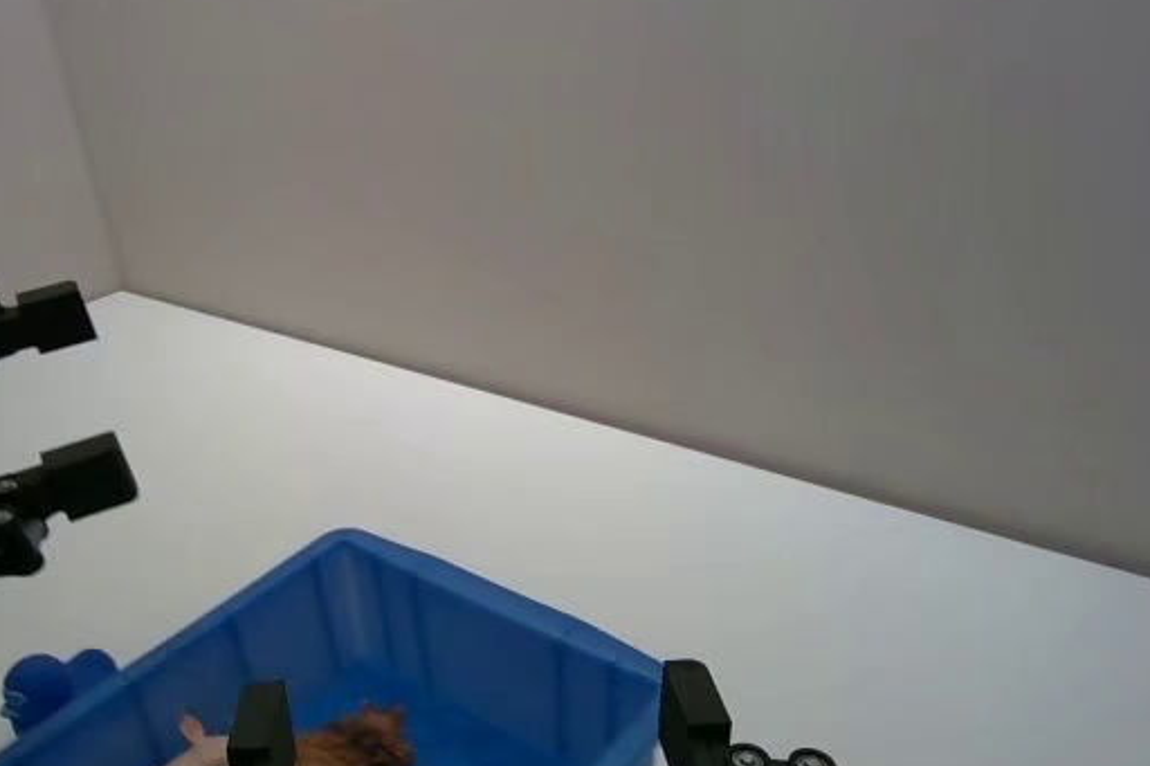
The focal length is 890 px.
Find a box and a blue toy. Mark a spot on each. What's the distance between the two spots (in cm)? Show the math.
Box: at (454, 607), depth ≈ 36.6 cm
Blue toy: at (52, 684), depth ≈ 37.8 cm
Gap across the image ≈ 17.6 cm
Depth gap = 37.8 − 36.6 = 1.2 cm
Total distance = √(gap across the image² + depth gap²) = √(17.6² + 1.2²) = 17.6 cm
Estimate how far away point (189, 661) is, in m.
0.347
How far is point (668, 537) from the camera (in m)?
0.495
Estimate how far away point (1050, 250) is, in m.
0.402
